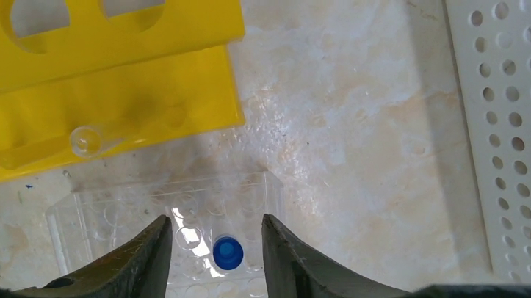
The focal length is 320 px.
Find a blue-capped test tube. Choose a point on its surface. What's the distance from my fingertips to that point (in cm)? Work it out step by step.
Where the fingertips would meet: at (217, 222), depth ≈ 14.9 cm
Blue-capped test tube: at (228, 253), depth ≈ 12.9 cm
Ahead = object depth − fingertip depth = 12.9 − 14.9 = -2.0 cm
Right of the fingertips ≈ 0.5 cm
Down from the fingertips ≈ 1.0 cm
Distance = √(ahead² + right² + down²) = √((-2.0)² + 0.5² + 1.0²) = 2.3 cm
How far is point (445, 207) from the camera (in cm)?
23.2
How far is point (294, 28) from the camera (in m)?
0.20
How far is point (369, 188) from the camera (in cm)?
22.3
